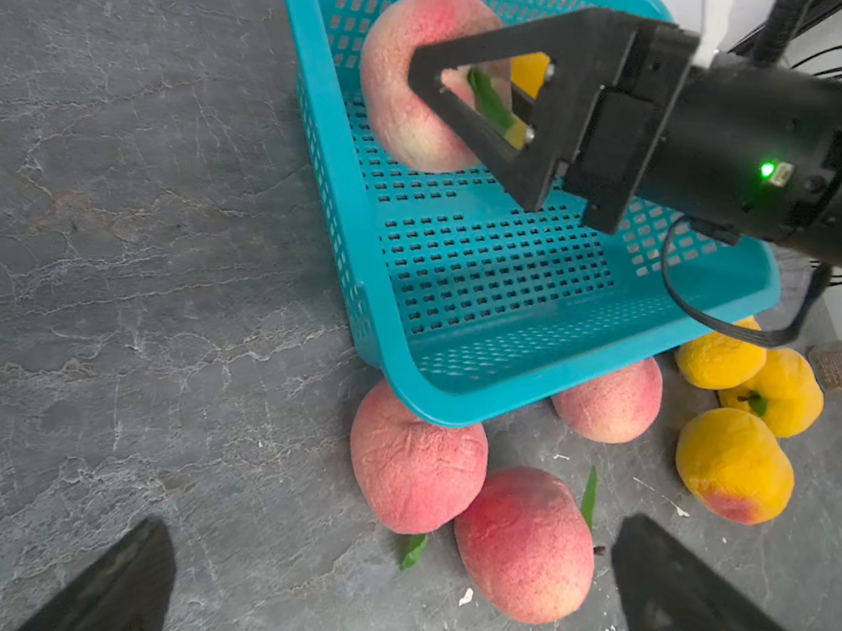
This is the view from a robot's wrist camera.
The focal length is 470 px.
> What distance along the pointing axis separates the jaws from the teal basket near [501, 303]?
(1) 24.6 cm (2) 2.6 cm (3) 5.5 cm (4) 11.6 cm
1
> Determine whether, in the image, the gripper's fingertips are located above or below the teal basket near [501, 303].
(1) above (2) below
2
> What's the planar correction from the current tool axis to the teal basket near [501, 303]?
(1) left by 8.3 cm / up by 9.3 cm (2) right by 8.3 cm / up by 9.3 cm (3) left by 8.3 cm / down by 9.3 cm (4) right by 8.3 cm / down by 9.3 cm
4
